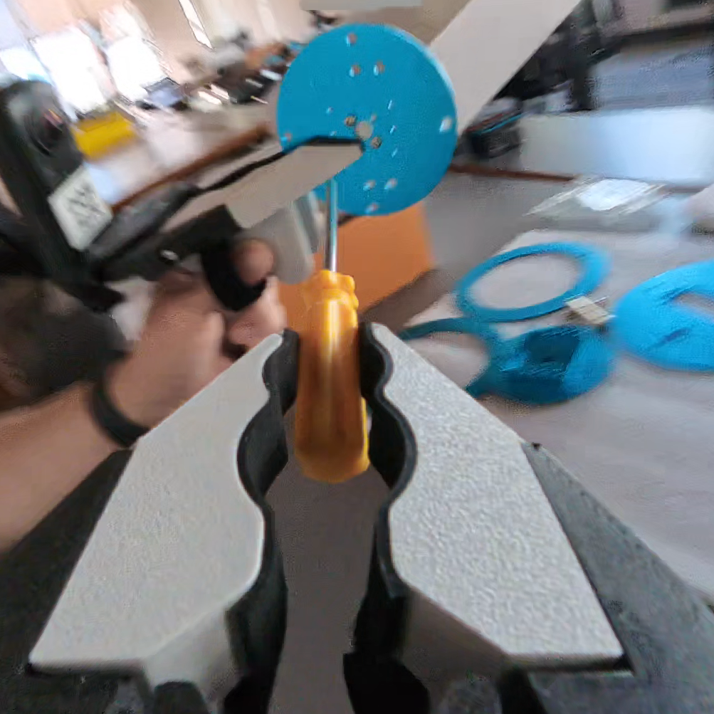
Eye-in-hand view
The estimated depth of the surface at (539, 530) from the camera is 3 inches.
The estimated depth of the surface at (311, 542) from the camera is 13 inches.
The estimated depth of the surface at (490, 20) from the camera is 21 inches.
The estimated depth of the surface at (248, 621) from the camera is 3 inches.
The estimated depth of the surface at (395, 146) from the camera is 10 inches.
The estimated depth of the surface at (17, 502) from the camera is 14 inches.
